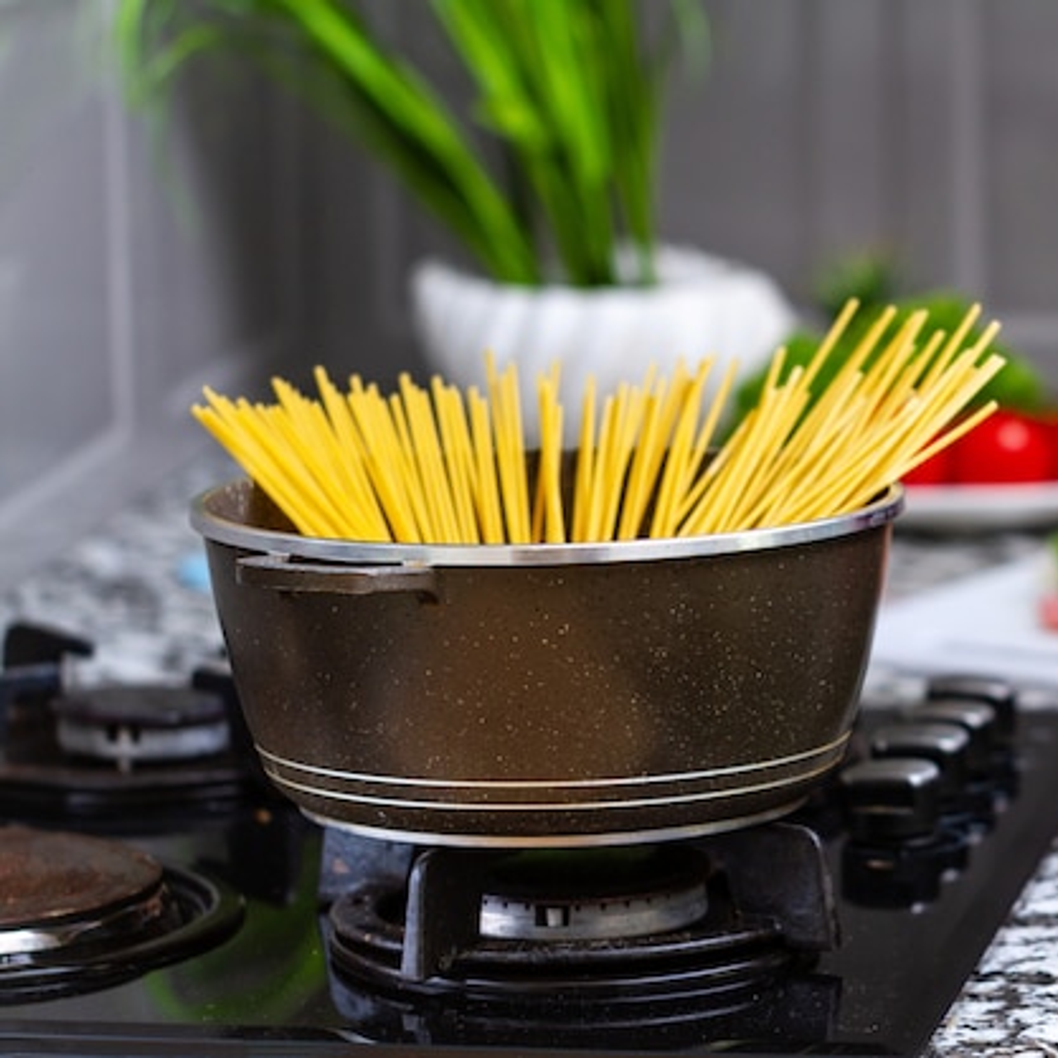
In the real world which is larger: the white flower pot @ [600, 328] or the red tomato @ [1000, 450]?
The bigger of the two, the white flower pot @ [600, 328] or the red tomato @ [1000, 450], is the white flower pot.
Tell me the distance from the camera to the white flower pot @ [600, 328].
The depth of the white flower pot @ [600, 328] is 2.61 metres.
